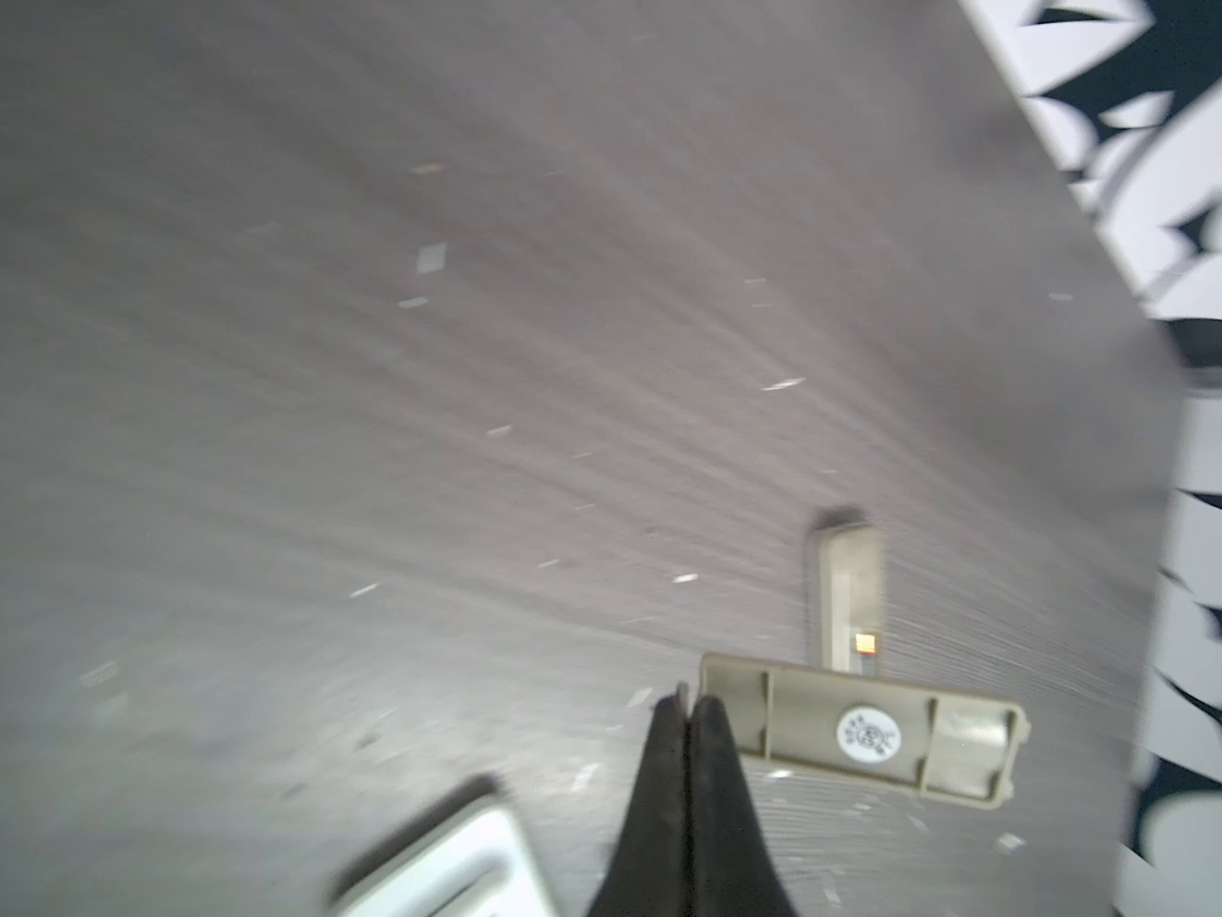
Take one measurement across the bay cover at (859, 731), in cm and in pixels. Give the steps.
Physical size ≈ 1.8 cm
Opposite edges: (851, 778), (869, 677)
Apparent size = sqrt((869 - 851)^2 + (778 - 677)^2) = 103 px
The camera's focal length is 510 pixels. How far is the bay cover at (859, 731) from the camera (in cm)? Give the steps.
Depth = focal length * physical size / apparent size = 510 * 1.8 / 103 = 8.9 cm
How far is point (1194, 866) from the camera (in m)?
0.586
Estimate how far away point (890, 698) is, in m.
0.088
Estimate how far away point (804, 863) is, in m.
0.314
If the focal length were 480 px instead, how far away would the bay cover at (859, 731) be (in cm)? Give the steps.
Depth = focal length * physical size / apparent size = 480 * 1.8 / 103 = 8.4 cm
